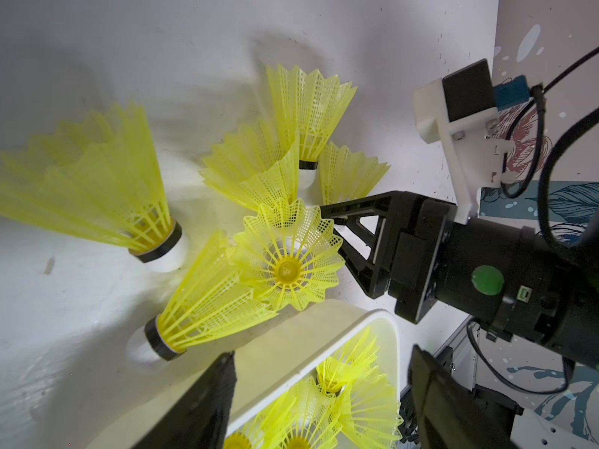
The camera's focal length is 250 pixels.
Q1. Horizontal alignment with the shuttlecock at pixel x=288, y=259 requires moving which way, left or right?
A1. Left.

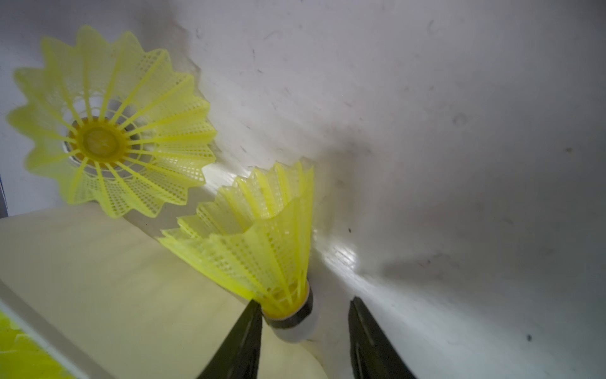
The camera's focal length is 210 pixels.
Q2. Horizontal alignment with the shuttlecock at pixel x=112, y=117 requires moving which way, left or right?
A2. Left.

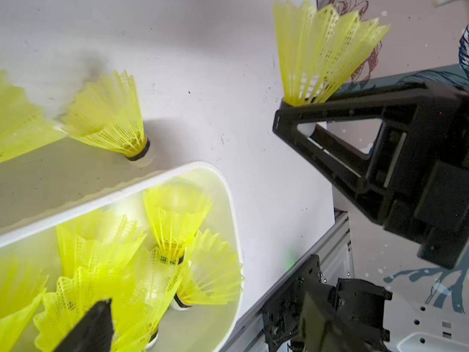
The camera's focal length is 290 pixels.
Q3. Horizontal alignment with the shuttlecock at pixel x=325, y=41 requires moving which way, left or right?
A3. Right.

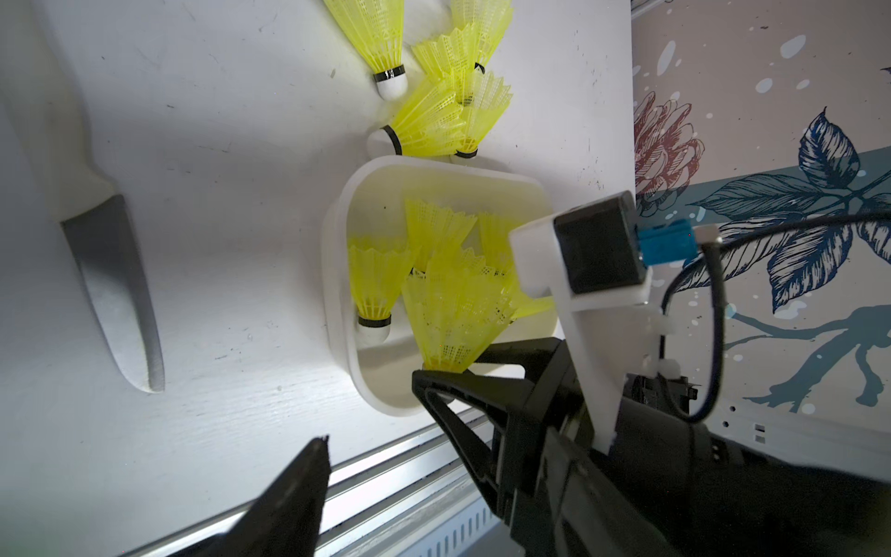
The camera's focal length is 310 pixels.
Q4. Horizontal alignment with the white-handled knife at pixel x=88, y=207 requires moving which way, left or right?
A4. Left.

